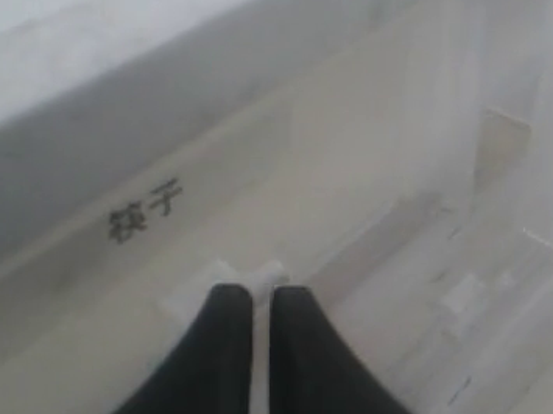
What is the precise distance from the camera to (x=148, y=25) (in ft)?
0.323

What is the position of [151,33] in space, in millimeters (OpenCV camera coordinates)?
(-16, -22, 98)

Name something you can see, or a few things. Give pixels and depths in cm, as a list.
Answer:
- labelled drawer (150,212): 12.7 cm

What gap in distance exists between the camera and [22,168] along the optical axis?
0.087 metres

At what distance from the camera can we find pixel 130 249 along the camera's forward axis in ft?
0.421

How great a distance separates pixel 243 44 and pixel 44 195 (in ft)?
0.115

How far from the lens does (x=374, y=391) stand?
8.1 cm

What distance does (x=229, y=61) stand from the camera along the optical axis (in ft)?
0.347

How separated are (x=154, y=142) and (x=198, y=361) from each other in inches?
1.16

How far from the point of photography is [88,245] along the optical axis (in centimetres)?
12.0

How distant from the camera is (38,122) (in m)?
0.087

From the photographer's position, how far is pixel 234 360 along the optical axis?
0.299 feet

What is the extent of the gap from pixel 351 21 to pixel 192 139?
36 mm

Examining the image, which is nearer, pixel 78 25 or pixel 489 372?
pixel 78 25

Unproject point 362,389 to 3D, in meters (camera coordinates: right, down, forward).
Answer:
(0.009, 0.019, 0.083)

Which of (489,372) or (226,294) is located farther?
(489,372)

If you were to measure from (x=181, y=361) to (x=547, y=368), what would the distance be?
28.7 centimetres
